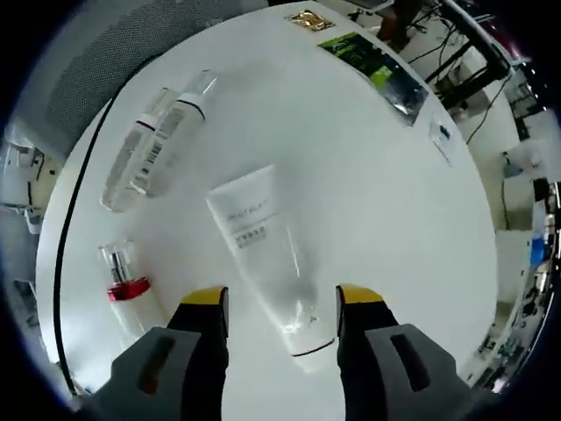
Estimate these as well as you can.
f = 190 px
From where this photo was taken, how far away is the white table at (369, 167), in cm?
The range from the camera to the white table at (369, 167) is 16.5 cm.
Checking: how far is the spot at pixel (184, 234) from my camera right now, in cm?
From the viewpoint of this photo, the spot at pixel (184, 234) is 14.4 cm away.
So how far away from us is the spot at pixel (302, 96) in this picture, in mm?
The spot at pixel (302, 96) is at a depth of 162 mm.
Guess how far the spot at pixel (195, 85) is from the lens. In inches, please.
Seen from the camera, the spot at pixel (195, 85) lies at a depth of 5.6 in.
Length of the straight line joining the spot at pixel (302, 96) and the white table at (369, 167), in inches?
The distance of the spot at pixel (302, 96) from the white table at (369, 167) is about 3.8 in.
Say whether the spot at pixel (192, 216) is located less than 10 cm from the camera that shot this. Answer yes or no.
no
